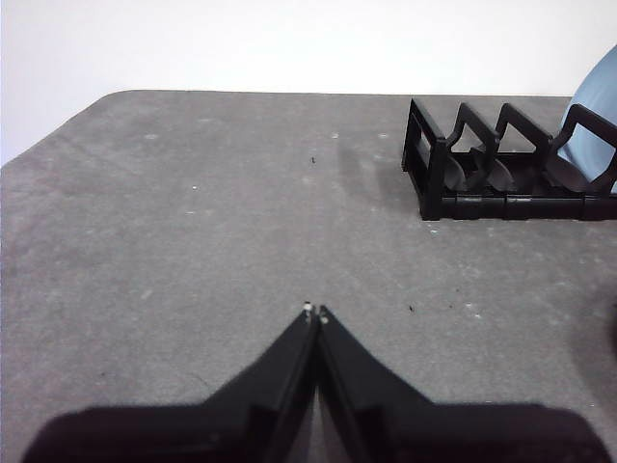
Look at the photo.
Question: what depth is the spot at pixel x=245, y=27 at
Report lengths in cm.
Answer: about 69.5 centimetres

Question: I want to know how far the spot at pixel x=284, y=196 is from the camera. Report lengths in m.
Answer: about 0.437 metres

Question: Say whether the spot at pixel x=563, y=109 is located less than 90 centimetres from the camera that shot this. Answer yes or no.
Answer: yes

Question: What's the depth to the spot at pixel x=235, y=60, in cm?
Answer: about 72.1 centimetres

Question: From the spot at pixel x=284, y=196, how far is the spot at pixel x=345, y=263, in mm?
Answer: about 123 millimetres

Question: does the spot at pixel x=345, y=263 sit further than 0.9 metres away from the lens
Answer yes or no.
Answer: no

